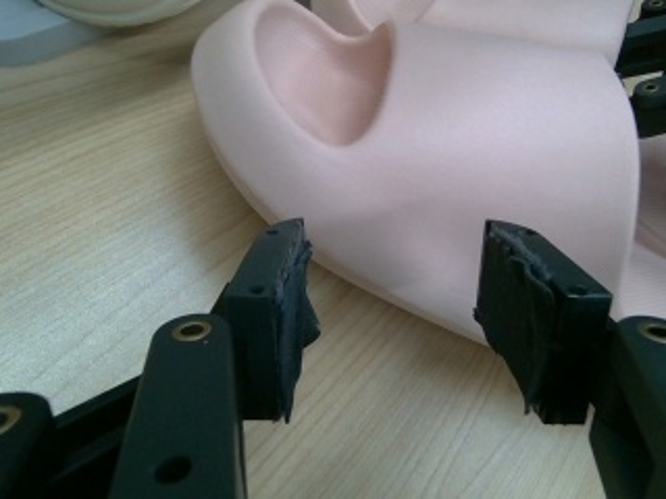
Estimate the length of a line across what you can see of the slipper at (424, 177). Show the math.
Real size ≈ 13.9 cm
Opposite edges: (210, 142), (635, 212)
Size in the image = √((635 − 210)² + (212 − 142)²) = 431 px
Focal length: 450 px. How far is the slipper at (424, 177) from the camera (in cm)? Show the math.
Distance from the camera = focal length × real size ÷ size in the image = 450 × 13.9 ÷ 431 = 14.5 cm
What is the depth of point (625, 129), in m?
0.140
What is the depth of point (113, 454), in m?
0.065
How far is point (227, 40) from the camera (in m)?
0.152
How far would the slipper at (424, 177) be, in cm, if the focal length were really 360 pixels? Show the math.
Distance from the camera = focal length × real size ÷ size in the image = 360 × 13.9 ÷ 431 = 11.6 cm
